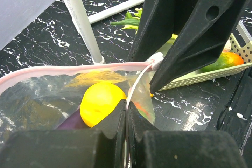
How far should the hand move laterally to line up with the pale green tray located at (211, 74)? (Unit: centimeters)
21.3 centimeters right
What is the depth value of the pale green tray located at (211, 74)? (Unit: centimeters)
about 38.6 centimeters
